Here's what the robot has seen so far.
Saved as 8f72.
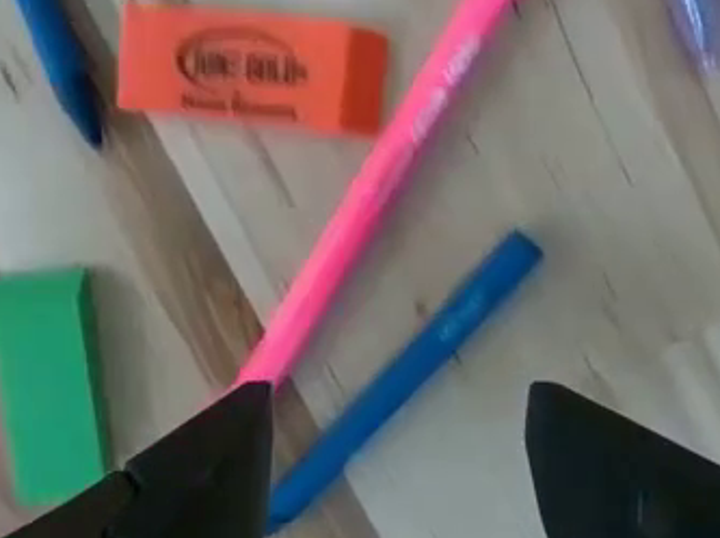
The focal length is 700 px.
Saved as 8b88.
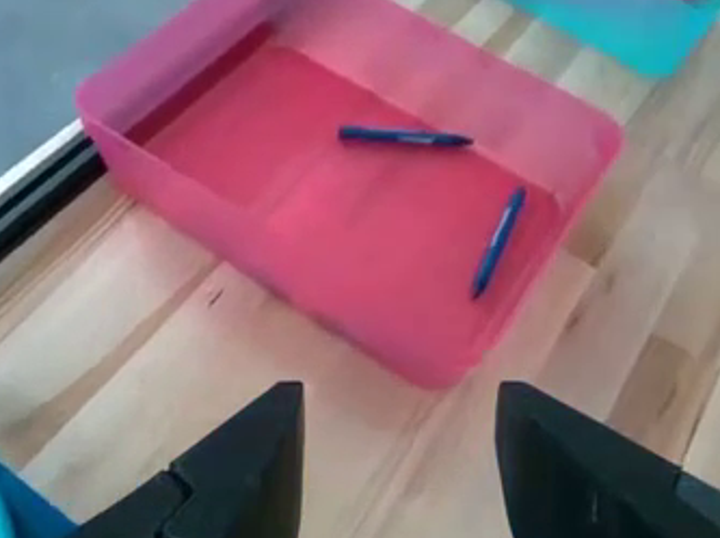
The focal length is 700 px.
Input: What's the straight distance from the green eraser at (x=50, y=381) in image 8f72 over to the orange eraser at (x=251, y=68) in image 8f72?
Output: Roughly 7.6 centimeters.
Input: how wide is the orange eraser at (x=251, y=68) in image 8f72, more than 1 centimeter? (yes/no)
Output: yes
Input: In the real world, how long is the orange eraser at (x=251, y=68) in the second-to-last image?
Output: I'd guess 5.1 centimeters.
